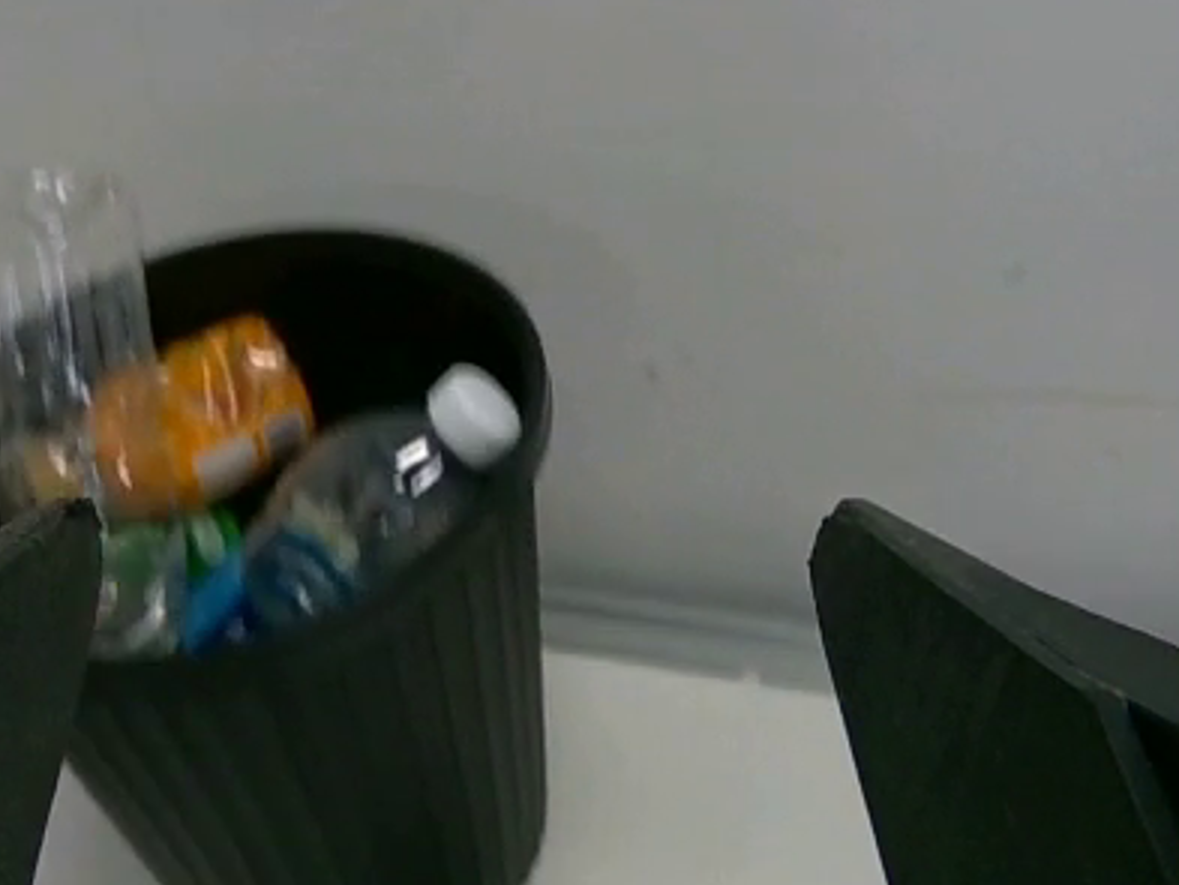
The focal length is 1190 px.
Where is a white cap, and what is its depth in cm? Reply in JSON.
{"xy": [472, 415], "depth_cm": 39.8}
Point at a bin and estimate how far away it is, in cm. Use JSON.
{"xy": [331, 790], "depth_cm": 40.3}
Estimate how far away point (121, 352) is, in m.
0.47
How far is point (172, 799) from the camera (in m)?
0.40
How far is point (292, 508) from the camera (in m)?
0.43
